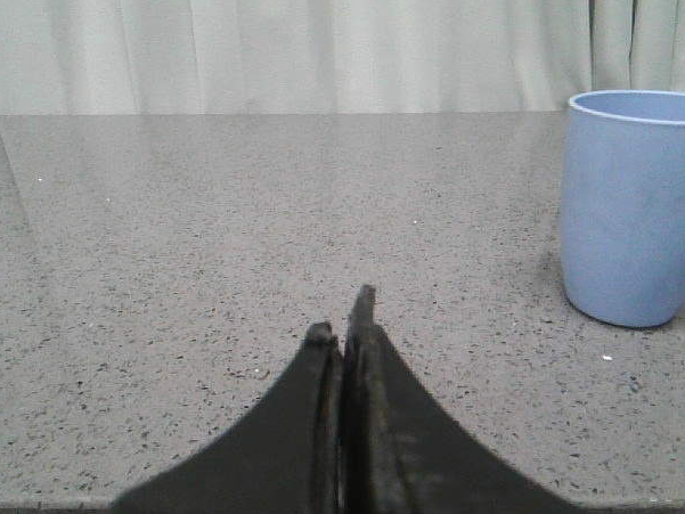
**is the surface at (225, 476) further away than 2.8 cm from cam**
Yes.

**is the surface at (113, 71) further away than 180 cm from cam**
No.

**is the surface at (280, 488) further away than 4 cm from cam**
Yes.

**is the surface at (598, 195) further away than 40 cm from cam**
No.

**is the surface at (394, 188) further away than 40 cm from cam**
Yes.

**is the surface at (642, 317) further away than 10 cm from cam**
Yes.

